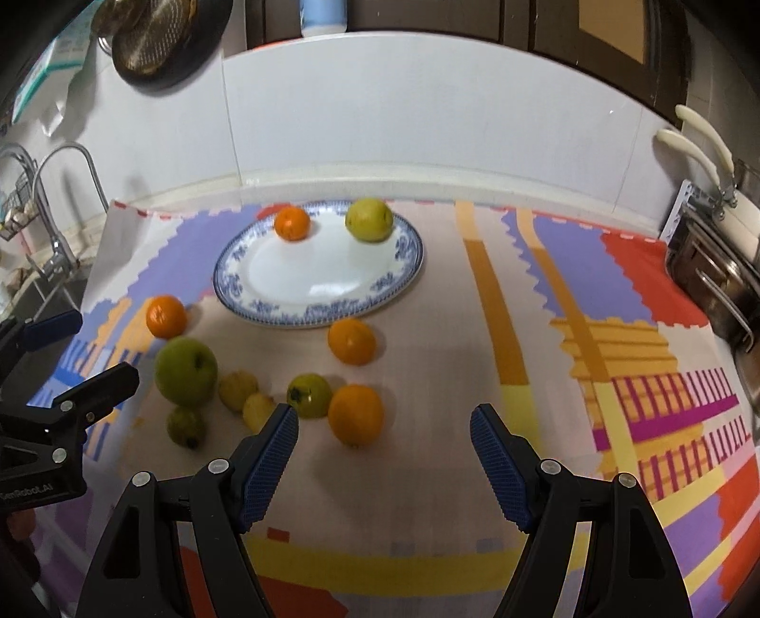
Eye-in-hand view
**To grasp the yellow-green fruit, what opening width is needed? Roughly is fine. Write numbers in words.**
five centimetres

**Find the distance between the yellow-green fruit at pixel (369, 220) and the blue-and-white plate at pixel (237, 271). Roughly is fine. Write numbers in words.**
fourteen centimetres

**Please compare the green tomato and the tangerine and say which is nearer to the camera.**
the green tomato

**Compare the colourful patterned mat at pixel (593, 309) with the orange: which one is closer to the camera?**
the orange

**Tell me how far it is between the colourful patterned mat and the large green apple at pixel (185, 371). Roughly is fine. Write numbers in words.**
thirty-six centimetres

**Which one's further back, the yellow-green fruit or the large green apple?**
the yellow-green fruit

